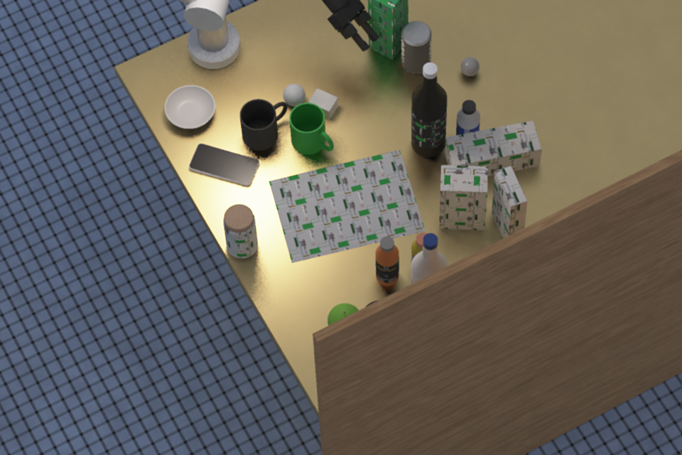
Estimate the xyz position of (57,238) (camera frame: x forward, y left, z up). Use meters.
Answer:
(5.617, 0.714, -0.028)

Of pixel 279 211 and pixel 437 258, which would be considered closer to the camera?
pixel 437 258

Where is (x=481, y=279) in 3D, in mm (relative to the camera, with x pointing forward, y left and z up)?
(4342, -274, -102)

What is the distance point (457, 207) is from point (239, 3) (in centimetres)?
145.6

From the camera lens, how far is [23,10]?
5951mm

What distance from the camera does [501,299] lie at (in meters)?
4.47

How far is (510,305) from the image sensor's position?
452.1 centimetres

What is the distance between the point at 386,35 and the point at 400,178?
0.33m

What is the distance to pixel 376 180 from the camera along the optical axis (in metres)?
4.85

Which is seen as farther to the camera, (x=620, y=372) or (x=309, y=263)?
(x=620, y=372)

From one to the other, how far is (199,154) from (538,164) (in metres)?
0.74

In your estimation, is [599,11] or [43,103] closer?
[599,11]

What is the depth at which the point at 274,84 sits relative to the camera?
4.98m

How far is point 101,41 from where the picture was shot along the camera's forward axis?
5897 mm

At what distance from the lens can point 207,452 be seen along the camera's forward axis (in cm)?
533.0

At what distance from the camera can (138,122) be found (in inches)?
227.36

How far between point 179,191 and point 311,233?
0.95 meters
